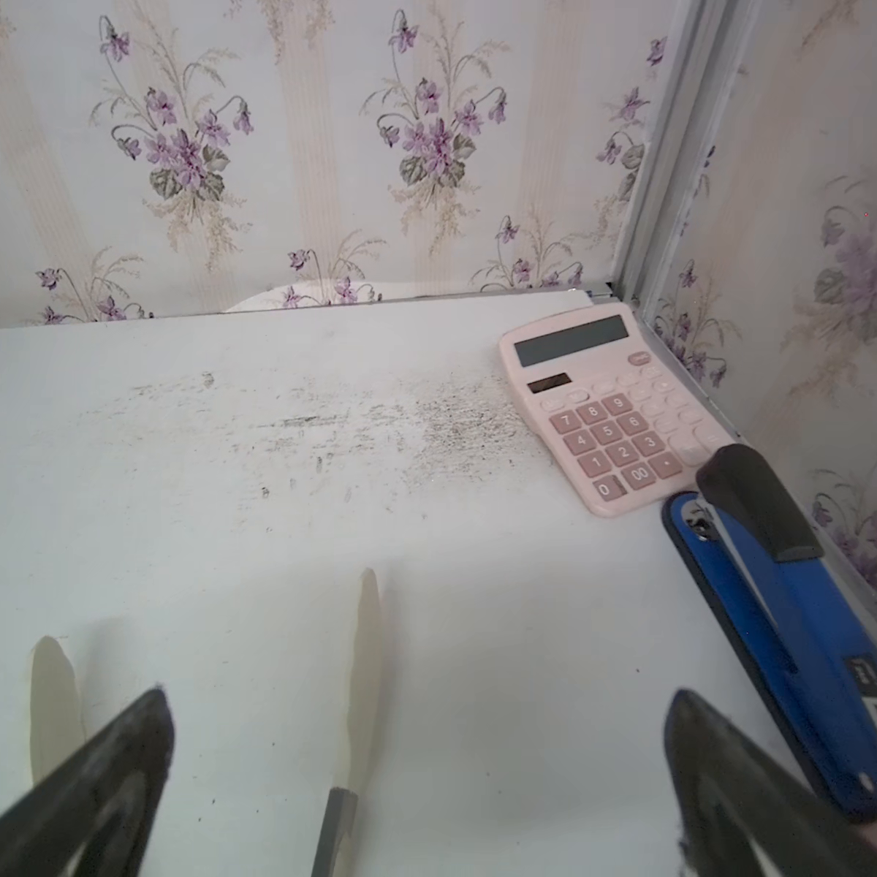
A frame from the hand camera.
Q: How far ahead of the fingertips is the pink calculator @ (x=625, y=427), measured along the gripper's pointing direction? Use millimeters. Spell it out.
A: two hundred forty-two millimetres
Q: How far off is the blue stapler @ (x=737, y=528) from whoever took this picture? Use millimeters. Spell it out.
A: two hundred fifty-four millimetres
Q: How far laterally do the gripper fingers have to travel to be aligned with the blue stapler @ (x=737, y=528)? Use millimeters. Spell it out.
A: right by one hundred sixty-nine millimetres
Q: L/R offset to the pink calculator @ (x=625, y=427) from the tips? Use millimeters. Spell it out.
A: right by one hundred forty-six millimetres
